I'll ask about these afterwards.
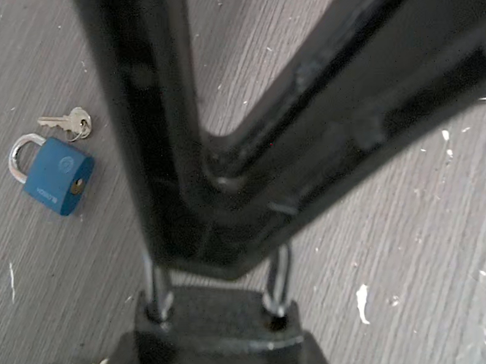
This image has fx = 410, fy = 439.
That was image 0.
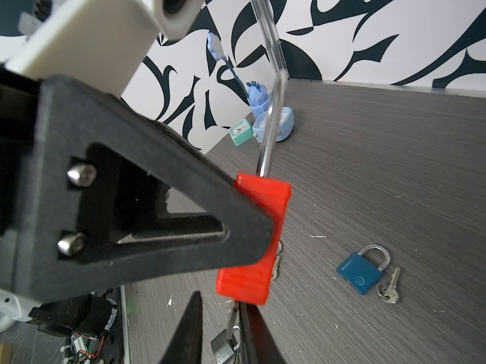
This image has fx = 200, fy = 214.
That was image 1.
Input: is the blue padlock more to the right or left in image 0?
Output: left
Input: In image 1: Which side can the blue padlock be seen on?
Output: right
